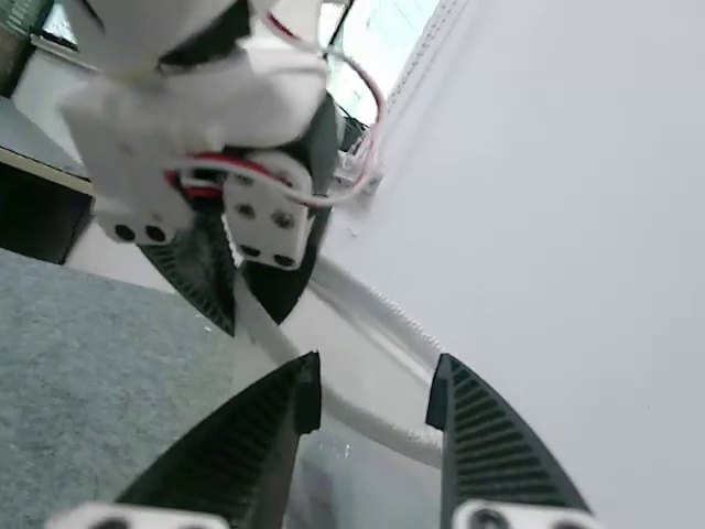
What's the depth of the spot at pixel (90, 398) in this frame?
34 centimeters

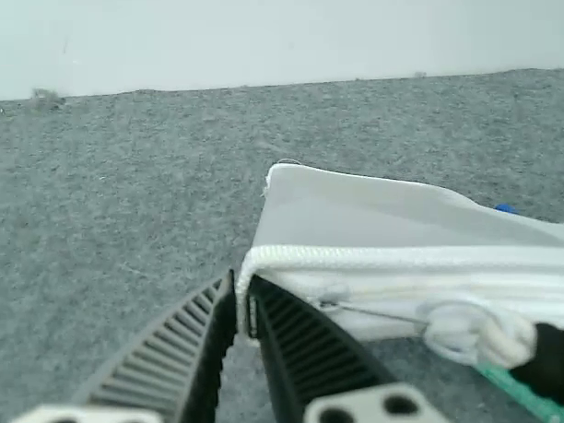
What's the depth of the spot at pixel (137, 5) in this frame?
40 centimeters

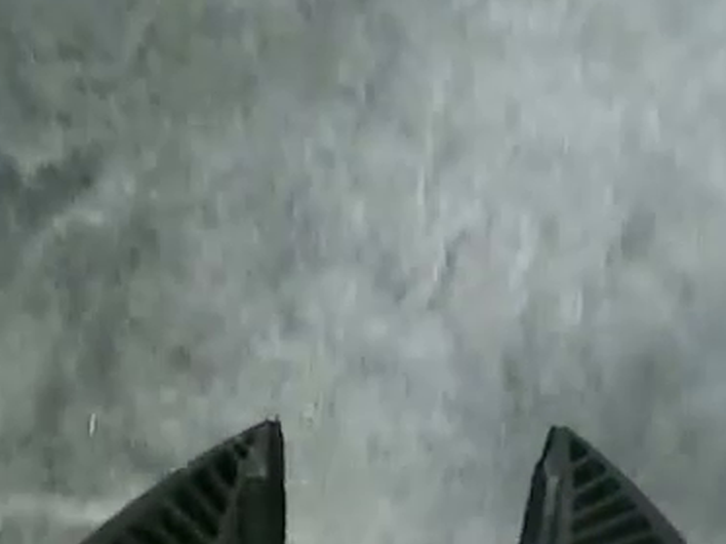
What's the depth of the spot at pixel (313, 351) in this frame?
20 centimeters

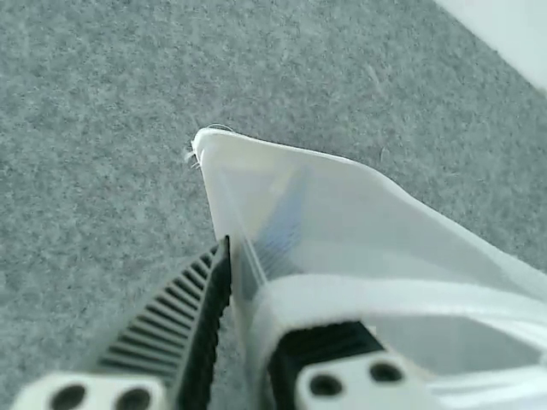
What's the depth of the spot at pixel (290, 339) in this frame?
9 centimeters

